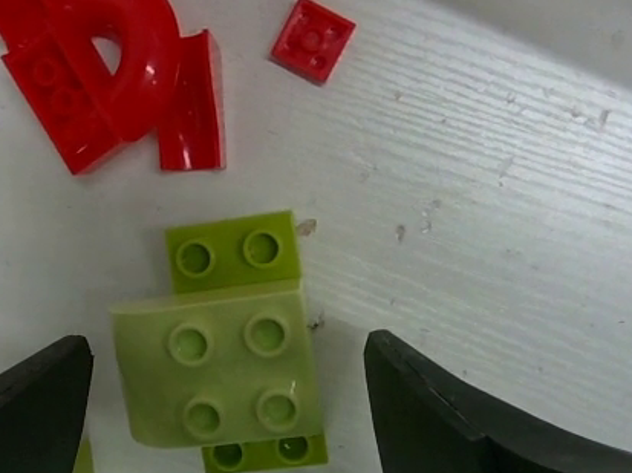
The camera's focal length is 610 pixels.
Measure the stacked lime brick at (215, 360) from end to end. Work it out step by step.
Physical size ~ 6.1 cm
Edges: (196, 225), (232, 472)
Size in pixels = sqrt((232 - 196)**2 + (472 - 225)**2) = 250 px
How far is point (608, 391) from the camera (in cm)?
15.8
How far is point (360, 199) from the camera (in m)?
0.159
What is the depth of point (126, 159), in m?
0.163
